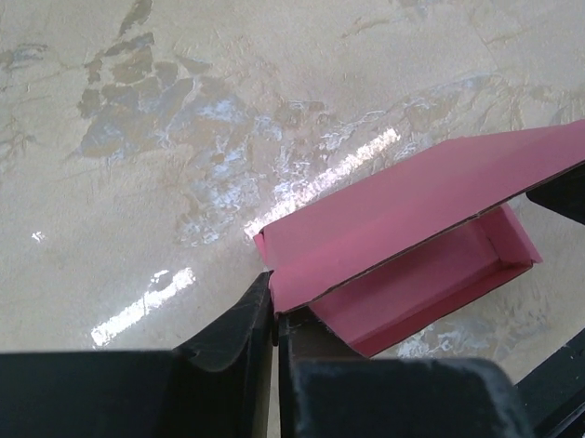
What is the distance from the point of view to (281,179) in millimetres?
225

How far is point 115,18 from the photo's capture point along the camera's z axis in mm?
241

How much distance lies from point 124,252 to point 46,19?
16.5cm

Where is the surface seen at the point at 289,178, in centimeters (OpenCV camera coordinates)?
(-0.2, -2.5, 22.5)

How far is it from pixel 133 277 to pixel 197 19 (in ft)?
0.57

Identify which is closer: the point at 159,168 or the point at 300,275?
the point at 300,275

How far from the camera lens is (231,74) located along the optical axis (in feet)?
0.77

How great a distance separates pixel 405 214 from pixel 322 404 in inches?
3.56

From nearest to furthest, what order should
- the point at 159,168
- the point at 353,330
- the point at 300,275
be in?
the point at 300,275 → the point at 353,330 → the point at 159,168

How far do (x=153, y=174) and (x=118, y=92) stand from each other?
0.06 metres

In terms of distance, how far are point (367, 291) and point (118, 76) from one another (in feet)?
0.68

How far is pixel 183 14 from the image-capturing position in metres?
0.24

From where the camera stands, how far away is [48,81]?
0.23 metres

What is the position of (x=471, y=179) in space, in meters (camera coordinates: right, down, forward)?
(0.057, -0.012, 0.114)

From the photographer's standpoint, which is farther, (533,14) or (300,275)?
(533,14)

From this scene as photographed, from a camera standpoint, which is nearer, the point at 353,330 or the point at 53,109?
the point at 353,330

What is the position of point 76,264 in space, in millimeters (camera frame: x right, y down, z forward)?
(-129, 27, 217)

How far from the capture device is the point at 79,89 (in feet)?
0.77

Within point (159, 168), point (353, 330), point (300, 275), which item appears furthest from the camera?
point (159, 168)

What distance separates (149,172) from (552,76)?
269 mm

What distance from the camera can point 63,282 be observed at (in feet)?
0.71

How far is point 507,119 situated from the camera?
0.23 meters

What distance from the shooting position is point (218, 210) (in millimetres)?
222
